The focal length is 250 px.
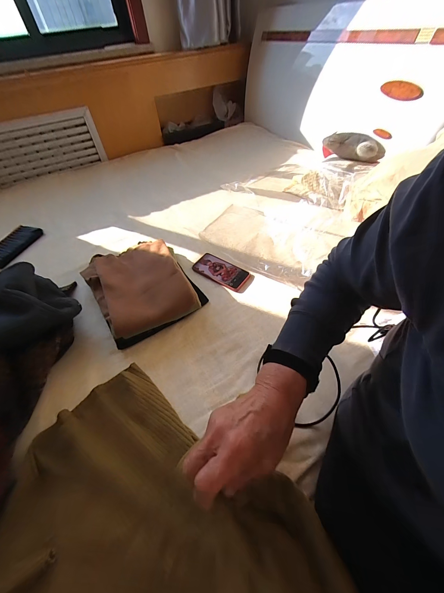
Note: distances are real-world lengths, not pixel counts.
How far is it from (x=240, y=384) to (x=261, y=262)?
0.36 metres

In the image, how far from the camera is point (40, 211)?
3.162 ft

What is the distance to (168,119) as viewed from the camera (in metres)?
1.30

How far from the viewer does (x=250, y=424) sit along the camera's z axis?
0.26m

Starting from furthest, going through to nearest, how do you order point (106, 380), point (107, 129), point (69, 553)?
point (107, 129) → point (106, 380) → point (69, 553)

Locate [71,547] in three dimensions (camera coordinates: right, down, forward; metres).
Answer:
(-0.213, 0.355, 0.361)

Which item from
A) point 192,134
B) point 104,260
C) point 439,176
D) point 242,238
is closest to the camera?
point 439,176

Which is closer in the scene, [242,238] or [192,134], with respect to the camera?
[242,238]

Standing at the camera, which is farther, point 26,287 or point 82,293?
point 82,293

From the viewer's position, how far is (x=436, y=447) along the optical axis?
22.6cm

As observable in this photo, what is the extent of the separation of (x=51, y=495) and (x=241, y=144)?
1.44 meters

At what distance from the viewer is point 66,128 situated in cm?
114.4

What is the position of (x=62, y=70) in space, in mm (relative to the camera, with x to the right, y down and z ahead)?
(-592, -841, 947)

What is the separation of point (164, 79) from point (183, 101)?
130 millimetres

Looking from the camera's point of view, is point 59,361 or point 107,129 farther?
point 107,129

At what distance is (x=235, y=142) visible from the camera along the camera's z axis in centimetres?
128.4

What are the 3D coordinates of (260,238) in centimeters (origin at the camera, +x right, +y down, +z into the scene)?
(12.2, -18.3, 80.8)

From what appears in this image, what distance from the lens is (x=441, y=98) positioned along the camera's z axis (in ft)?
2.20

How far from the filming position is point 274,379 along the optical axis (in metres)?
0.30

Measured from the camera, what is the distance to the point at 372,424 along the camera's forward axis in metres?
0.32

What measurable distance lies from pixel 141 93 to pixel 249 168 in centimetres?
57.9

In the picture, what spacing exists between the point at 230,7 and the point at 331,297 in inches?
97.98

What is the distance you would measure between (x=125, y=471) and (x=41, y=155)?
141.0 cm
